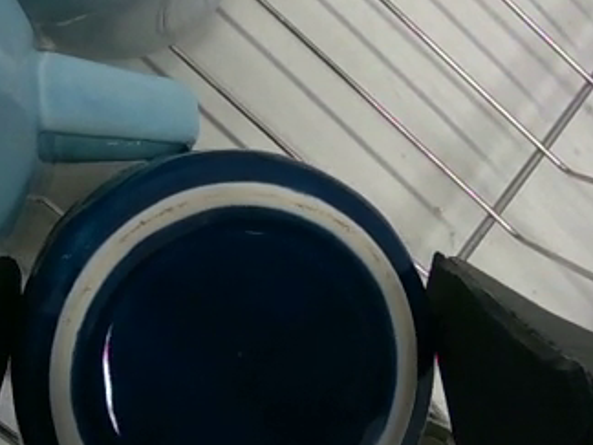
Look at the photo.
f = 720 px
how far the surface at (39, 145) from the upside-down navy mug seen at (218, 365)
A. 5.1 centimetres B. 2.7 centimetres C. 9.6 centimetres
A
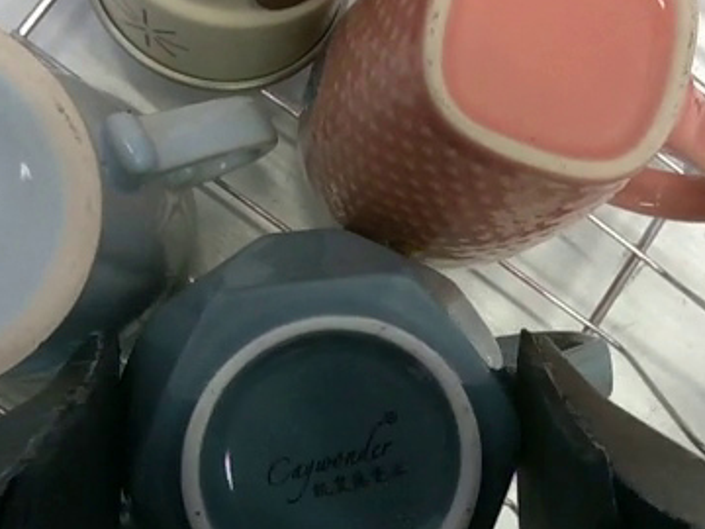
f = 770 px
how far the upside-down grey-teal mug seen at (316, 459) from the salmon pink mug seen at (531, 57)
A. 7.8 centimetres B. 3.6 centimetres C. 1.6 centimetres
A
